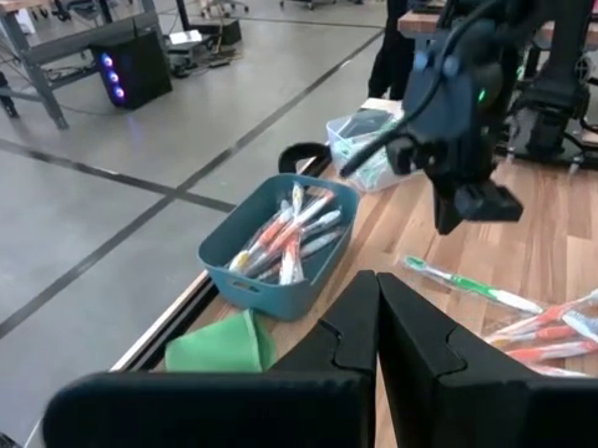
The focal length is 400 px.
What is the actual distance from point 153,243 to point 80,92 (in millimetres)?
2377

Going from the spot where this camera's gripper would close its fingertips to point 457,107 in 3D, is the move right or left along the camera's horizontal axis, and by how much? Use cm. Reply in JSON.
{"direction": "right", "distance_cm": 10.1}

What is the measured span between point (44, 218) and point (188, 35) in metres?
2.71

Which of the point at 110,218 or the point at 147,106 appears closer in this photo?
the point at 110,218

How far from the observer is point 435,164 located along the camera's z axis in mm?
387

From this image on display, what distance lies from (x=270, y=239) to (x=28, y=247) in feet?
6.63

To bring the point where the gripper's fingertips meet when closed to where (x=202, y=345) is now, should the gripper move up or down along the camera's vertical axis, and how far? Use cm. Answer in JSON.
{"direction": "down", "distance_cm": 11.3}

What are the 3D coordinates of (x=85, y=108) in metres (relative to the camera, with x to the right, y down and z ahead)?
(-1.700, -0.924, 3.407)

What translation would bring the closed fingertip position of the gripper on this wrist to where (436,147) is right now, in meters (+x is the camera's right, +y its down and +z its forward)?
(0.109, -0.092, 0.263)

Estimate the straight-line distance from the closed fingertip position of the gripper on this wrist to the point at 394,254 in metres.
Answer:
0.46

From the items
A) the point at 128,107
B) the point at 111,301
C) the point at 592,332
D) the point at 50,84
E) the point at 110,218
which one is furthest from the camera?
the point at 128,107

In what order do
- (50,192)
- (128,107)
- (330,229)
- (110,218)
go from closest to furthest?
(330,229), (110,218), (50,192), (128,107)

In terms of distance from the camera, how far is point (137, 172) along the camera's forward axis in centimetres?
257.1

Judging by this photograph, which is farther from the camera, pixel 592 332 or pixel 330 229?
pixel 330 229

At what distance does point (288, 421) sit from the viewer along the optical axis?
0.116 feet

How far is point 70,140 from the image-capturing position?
9.851 ft

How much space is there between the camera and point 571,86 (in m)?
0.59

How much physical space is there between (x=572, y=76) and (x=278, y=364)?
2.364 feet

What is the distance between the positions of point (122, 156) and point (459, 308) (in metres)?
2.70

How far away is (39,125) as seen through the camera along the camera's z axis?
3250mm

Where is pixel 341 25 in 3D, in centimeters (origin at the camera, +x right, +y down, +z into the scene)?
(54.0, -244.8, 494.2)

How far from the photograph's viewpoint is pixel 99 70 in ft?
10.67

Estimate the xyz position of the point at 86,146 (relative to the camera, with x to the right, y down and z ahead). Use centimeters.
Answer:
(-144.4, -53.3, 291.2)

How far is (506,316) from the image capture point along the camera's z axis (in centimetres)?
45.1

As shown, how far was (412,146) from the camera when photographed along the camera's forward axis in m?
0.37

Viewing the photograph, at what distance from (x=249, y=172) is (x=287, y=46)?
259.5cm

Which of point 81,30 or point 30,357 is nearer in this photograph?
point 30,357
